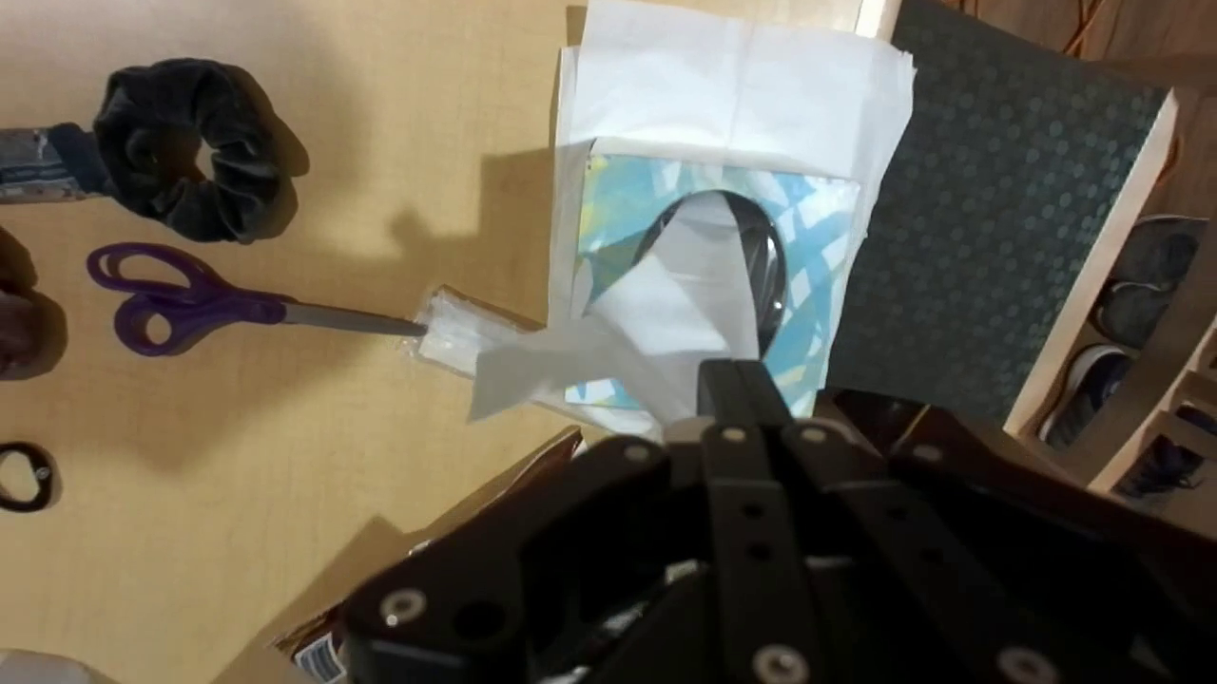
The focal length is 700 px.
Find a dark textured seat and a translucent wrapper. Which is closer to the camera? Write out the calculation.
Dark textured seat: at (989, 209), depth ~ 71.0 cm
Translucent wrapper: at (471, 333), depth ~ 43.3 cm
Comparison: 43.3 < 71.0
Closer: translucent wrapper
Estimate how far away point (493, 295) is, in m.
0.43
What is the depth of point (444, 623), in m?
0.09
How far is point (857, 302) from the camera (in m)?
0.74
